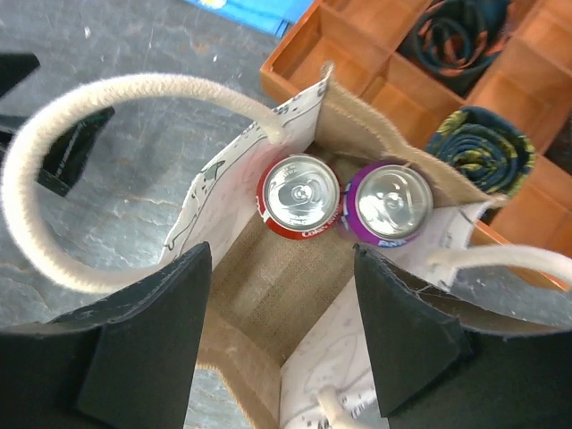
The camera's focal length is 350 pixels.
The along-axis distance from the fingertips to the purple can at (x=390, y=202) works out to 3.2 inches.
Relative to the end effector, the purple can at (x=390, y=202) falls on the right.
Centering the tool tip on the red can at (x=299, y=197) calls for a sideways translation of 0.5 inches to the right.
